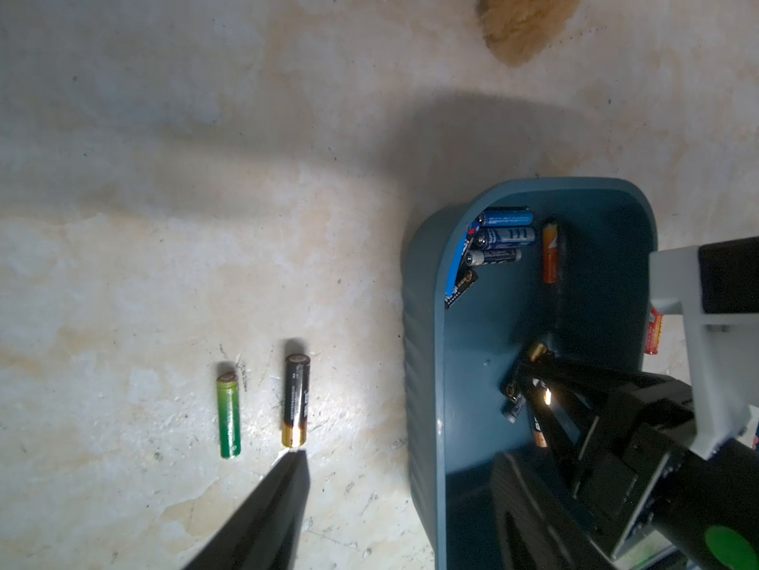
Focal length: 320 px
Sideways move to line up with the green battery near (229, 410), please.
3.7 inches left

Quick one: fingertip distance to the dark battery near (295, 361)?
4.1 inches

Compute the distance along the gripper's forward axis from the finger tips to the green battery near (229, 410).
2.4 inches

